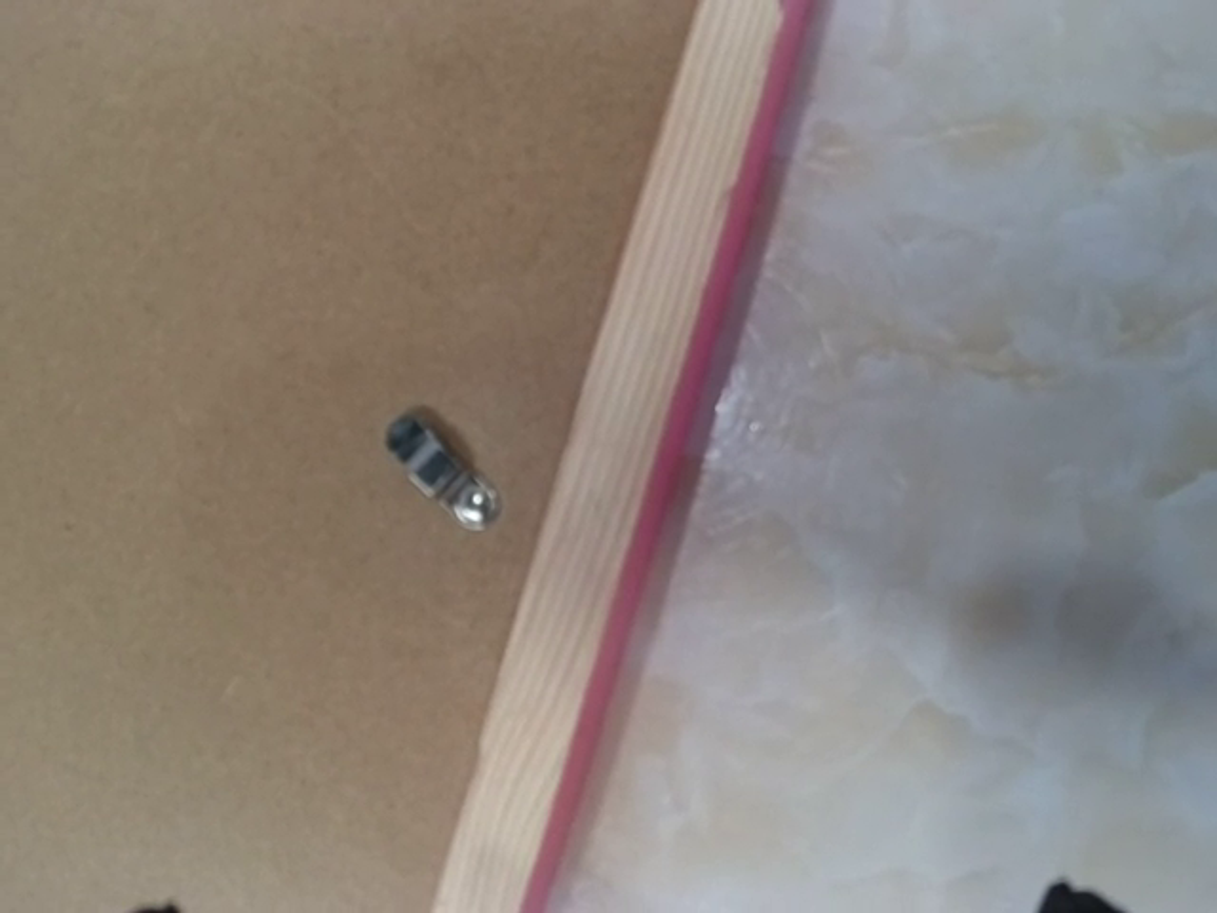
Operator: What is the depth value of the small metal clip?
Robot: 0.162 m from the camera.
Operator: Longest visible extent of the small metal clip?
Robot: 0.024 m end to end.
